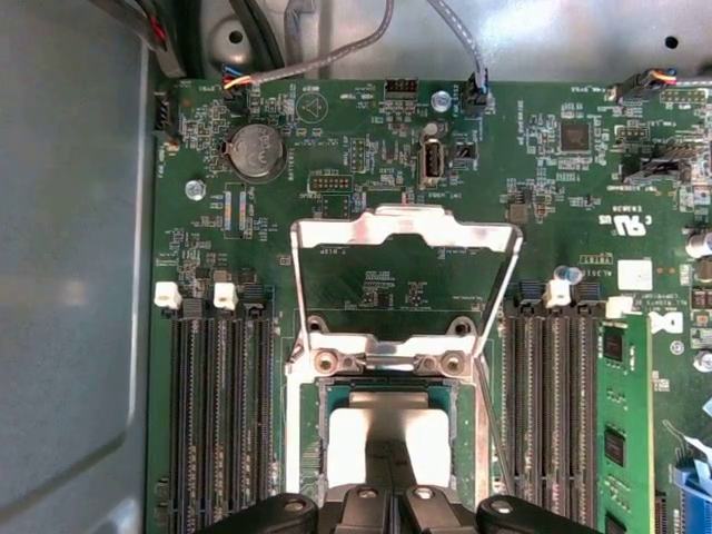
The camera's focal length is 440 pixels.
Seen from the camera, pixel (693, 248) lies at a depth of 0.16 meters.
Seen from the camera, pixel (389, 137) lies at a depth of 0.17 meters.
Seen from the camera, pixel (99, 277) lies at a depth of 0.14 meters.
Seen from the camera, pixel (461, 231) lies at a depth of 0.12 meters.
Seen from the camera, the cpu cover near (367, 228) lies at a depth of 0.11 meters.
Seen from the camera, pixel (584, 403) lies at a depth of 0.16 meters.
